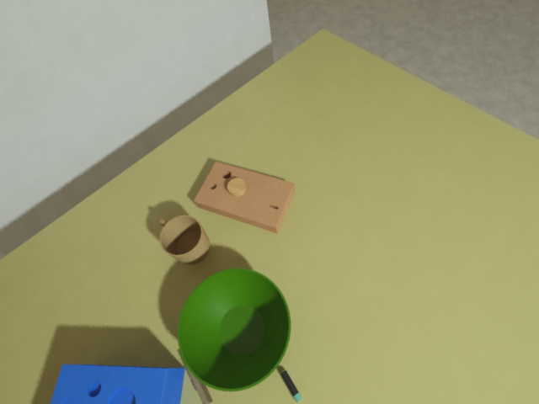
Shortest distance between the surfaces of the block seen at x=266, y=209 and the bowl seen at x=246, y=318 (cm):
10.3 centimeters
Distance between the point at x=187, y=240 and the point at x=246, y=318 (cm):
18.8 centimeters
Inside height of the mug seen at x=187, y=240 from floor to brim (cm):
5.8 centimeters
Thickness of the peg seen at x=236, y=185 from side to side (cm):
3.5 centimeters
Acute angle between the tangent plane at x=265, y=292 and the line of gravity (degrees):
34 degrees
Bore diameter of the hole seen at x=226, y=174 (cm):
2.0 centimeters
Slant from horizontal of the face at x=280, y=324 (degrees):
55 degrees
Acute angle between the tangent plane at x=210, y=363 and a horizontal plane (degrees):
54 degrees
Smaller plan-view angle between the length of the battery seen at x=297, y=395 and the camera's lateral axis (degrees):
58 degrees
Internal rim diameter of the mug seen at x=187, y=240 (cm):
7.2 centimeters
